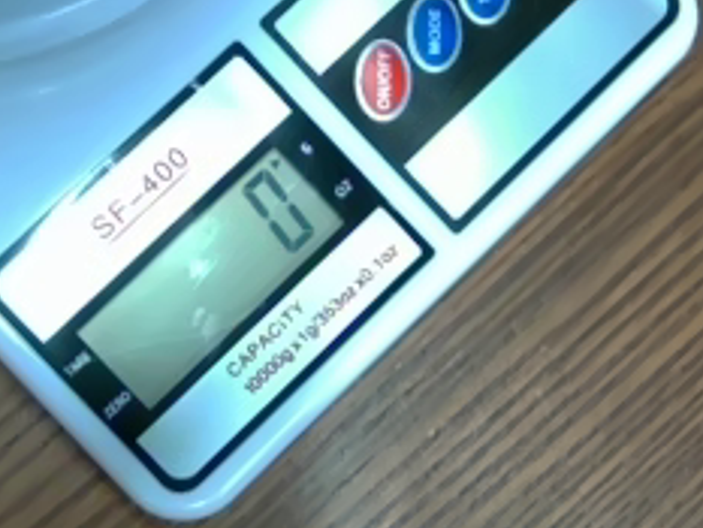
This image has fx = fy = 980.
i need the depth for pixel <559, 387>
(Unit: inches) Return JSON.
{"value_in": 8.2}
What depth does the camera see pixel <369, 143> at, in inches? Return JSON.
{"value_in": 7.6}
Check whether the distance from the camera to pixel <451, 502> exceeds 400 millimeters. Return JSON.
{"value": false}
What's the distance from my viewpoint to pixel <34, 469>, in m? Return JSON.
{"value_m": 0.186}
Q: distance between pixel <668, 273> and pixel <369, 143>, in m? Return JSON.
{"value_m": 0.071}
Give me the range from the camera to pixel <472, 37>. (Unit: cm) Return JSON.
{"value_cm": 20.0}
